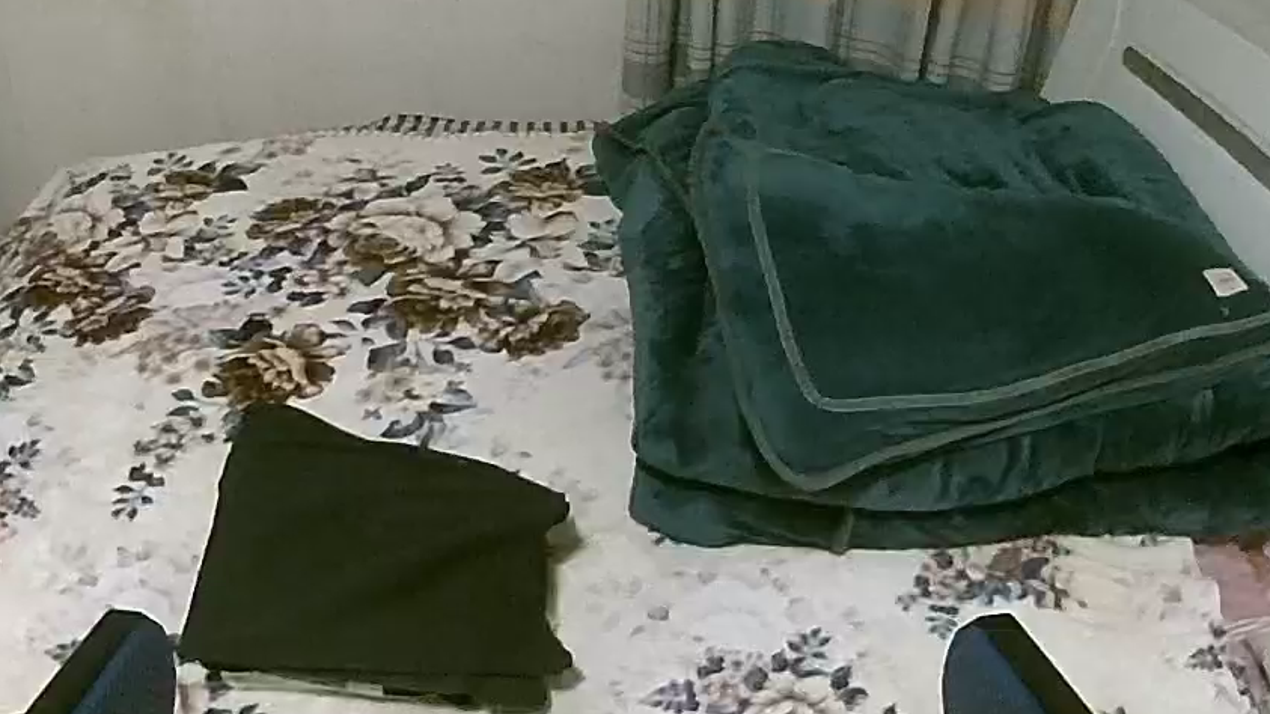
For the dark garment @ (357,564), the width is 29.7 centimeters.
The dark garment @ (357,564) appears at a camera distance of 75.7 centimeters.
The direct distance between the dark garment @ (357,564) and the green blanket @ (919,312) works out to 54.8 centimeters.
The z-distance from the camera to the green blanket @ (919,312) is 80.4 centimeters.
